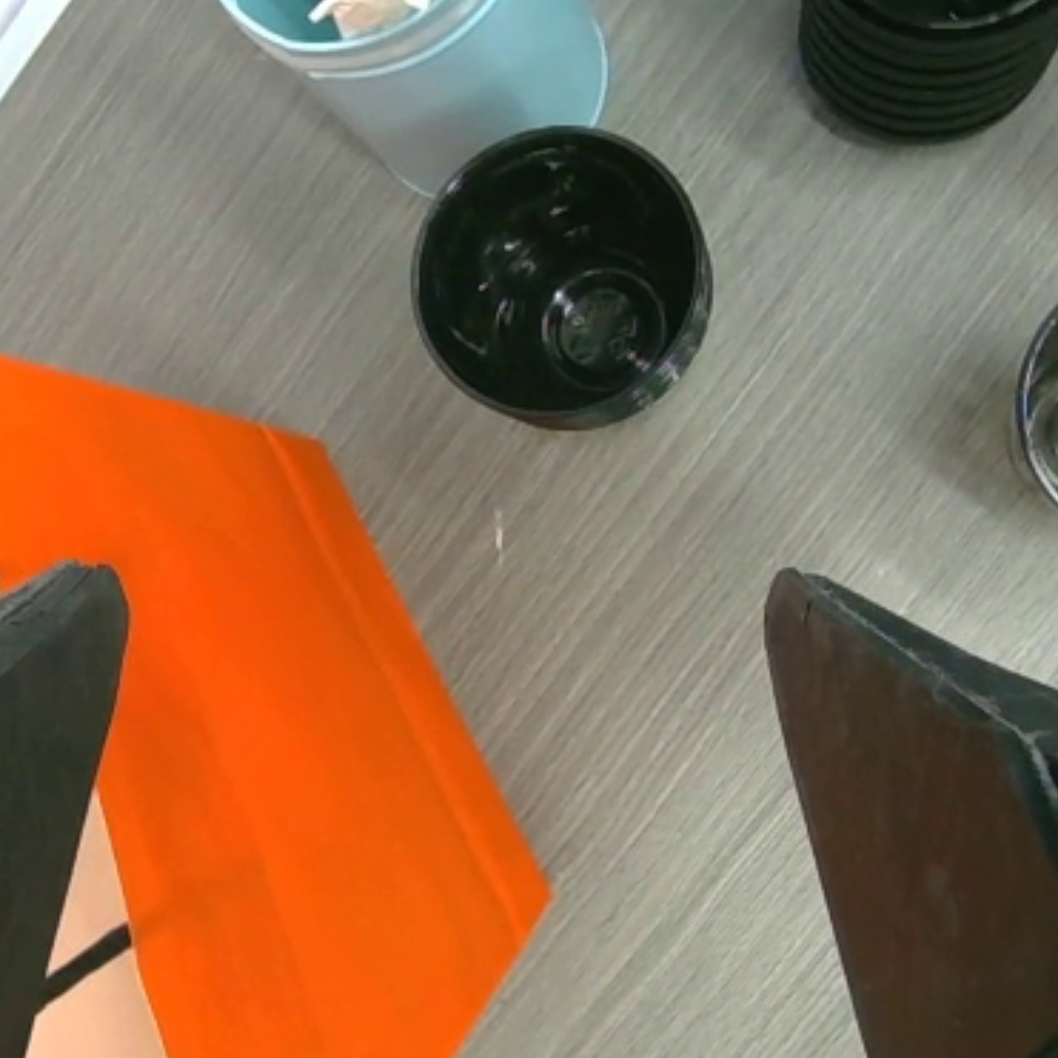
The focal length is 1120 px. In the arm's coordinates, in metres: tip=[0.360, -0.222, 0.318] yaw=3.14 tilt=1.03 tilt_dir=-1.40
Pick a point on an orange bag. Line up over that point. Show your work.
Orange bag: pixel (266, 702)
Where the gripper would land: (672, 594)
Gap right in the picture ~ -0.088 m
Gap up in the picture ~ -0.027 m
Picture right, in the arm's axes = (cos(yaw), sin(yaw)) = (cos(3.14), sin(3.14)) = (-1.000, 0.002)
Picture up, in the arm's axes = (-sin(yaw), cos(yaw)) = (-0.002, -1.000)
Move = gap right * picture right + gap up * picture up = -0.088 * (-1.000, 0.002) + (-0.027) * (-0.002, -1.000) = (0.088, 0.027) m
Goal = tip + move = (0.360, -0.222) + (0.088, 0.027) = (0.448, -0.195) m
Length of the move = sqrt(0.088**2 + 0.027**2) = 0.092 m
Lined up before the move (within 0.02 m)? 0.092 >= 0.02, so no
